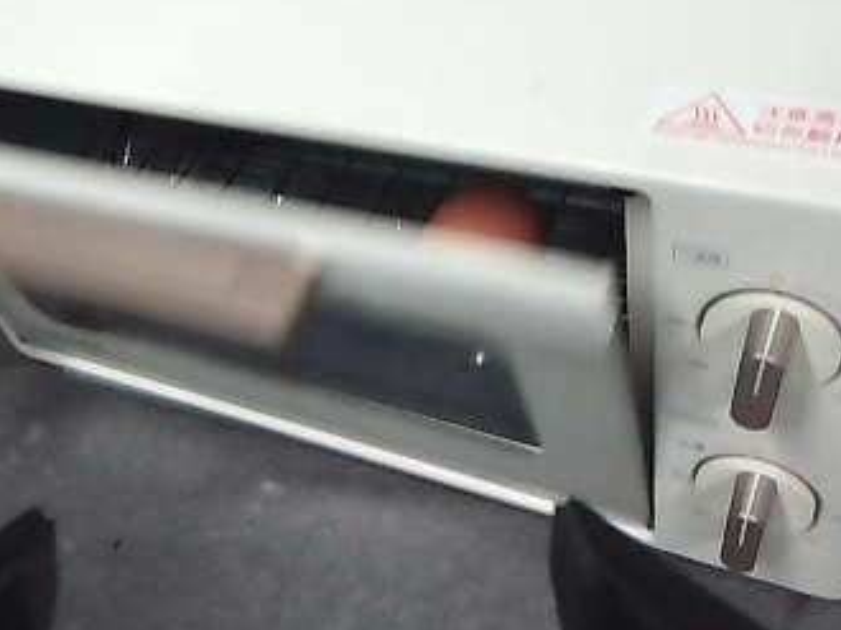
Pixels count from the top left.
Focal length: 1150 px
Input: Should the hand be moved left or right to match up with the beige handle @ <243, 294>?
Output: left
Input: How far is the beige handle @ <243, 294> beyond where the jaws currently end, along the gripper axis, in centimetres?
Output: 19.1
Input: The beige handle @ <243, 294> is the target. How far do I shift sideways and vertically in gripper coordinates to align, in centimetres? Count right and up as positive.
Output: [-1.7, -5.1]
